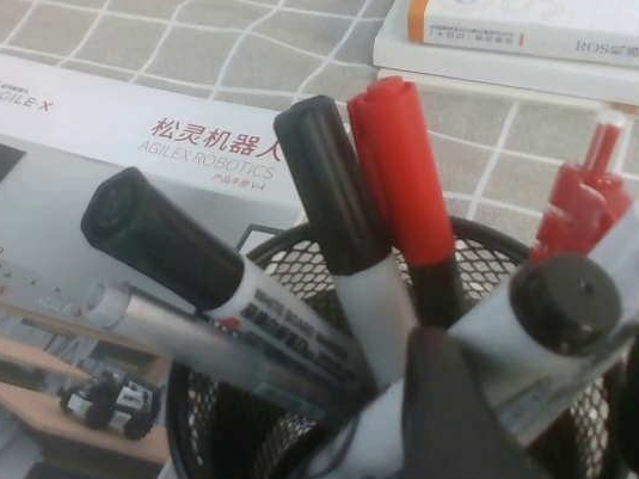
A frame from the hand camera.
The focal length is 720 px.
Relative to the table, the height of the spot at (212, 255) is 10.7 centimeters.
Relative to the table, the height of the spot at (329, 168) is 10.9 centimeters.
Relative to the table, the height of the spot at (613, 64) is 2.5 centimeters.
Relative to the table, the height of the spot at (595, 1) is 4.2 centimeters.
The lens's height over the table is 21.1 centimeters.
